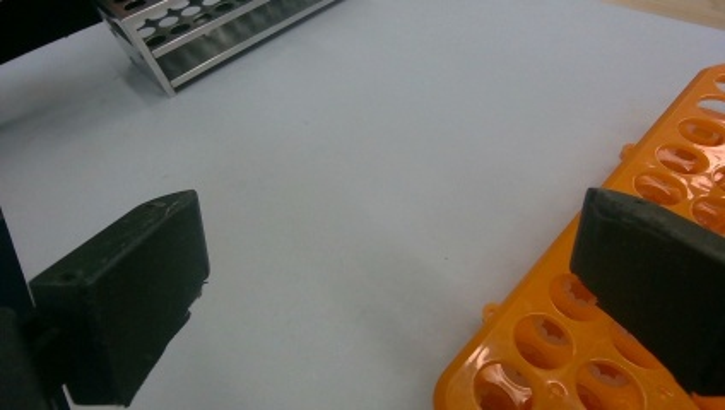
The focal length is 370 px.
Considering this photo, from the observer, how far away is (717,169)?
6.28 inches

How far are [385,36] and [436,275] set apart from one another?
10.02 inches

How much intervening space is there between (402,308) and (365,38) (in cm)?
27.4

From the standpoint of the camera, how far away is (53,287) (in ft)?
0.177

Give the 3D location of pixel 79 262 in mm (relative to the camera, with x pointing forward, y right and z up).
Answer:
(60, -46, -9)

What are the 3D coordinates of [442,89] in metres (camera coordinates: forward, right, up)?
(0.296, 0.064, 0.092)

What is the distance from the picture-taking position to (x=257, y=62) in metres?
0.358

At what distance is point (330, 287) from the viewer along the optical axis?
204mm

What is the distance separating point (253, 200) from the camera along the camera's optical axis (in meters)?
0.250

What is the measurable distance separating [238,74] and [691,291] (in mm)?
362

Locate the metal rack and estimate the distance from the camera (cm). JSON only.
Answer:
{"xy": [195, 26], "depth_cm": 32.7}

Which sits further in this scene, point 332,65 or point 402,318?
point 332,65

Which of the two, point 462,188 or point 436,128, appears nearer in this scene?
point 462,188

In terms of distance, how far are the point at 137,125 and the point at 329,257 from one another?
228 mm

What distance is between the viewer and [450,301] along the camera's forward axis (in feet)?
0.625

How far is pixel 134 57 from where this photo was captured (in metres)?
0.352

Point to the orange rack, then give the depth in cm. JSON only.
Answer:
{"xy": [554, 342], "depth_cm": 12.9}

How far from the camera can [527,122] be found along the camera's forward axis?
26.2 cm

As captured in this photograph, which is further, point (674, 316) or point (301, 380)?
point (301, 380)
